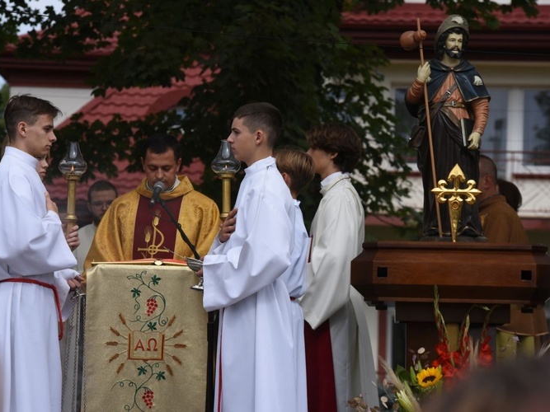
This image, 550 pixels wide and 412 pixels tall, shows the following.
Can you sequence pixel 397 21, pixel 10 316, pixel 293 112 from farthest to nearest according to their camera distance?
pixel 397 21 > pixel 293 112 > pixel 10 316

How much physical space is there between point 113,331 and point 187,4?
1099 centimetres

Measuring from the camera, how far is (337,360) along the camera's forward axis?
46.9ft

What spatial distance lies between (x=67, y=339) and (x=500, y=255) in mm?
2731

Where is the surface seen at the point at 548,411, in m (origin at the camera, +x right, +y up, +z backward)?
(0.35, -0.27, -2.90)

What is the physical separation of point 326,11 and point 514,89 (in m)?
18.3

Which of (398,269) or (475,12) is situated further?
(475,12)

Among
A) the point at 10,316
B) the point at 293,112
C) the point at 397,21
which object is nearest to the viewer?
the point at 10,316

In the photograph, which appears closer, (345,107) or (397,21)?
(345,107)

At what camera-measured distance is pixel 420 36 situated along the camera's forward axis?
13.3 meters

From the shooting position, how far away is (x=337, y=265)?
14163 mm

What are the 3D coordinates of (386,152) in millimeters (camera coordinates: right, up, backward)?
(1230, 597, -24779)

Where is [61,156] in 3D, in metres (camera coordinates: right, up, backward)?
(-2.24, 0.52, -23.57)

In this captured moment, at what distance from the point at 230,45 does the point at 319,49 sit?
123 centimetres

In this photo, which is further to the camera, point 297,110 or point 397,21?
point 397,21

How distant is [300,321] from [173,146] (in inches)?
84.8

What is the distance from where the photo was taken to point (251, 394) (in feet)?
37.9

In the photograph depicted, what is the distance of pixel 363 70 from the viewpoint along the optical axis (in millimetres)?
24717

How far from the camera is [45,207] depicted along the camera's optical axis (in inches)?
473

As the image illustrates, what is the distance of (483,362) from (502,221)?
552 cm

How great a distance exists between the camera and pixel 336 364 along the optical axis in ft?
46.8

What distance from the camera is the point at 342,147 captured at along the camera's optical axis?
14.8 m

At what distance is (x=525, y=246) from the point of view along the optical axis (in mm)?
11951
